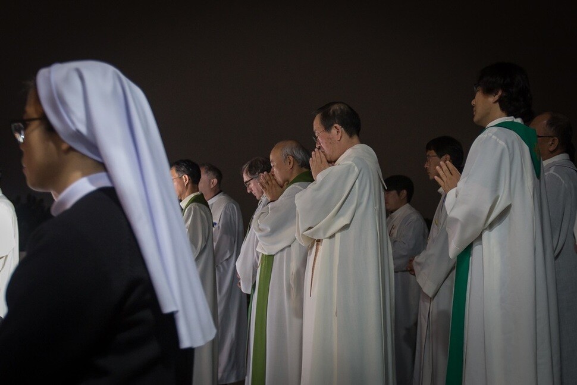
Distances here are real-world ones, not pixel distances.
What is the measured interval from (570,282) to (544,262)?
0.86m

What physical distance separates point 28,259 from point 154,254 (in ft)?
0.86

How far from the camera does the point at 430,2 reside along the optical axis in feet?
25.7

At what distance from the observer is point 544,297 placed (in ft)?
10.4

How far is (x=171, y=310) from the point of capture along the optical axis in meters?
1.42

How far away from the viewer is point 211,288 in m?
5.09

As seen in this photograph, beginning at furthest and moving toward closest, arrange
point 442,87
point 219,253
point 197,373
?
point 442,87
point 219,253
point 197,373

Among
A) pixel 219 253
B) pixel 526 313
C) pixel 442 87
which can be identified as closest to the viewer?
pixel 526 313

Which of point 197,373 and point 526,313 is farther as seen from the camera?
point 197,373

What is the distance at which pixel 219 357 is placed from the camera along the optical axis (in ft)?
20.8

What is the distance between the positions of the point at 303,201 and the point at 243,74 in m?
4.83

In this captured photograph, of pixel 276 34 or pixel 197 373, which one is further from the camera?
pixel 276 34

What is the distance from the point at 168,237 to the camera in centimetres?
149

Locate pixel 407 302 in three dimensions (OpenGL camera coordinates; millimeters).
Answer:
(1080, -996, -5785)

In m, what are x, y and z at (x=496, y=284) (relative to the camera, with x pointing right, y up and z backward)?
(1.02, -0.45, -3.14)

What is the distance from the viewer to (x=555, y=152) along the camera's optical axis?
13.8 feet

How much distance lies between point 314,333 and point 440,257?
1160mm

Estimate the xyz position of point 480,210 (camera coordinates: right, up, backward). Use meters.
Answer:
(0.93, -0.09, -3.11)

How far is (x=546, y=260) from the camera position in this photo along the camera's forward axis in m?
3.24

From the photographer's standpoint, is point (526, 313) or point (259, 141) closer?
point (526, 313)

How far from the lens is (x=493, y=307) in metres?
3.13

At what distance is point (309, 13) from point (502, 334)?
592cm

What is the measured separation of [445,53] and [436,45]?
147mm
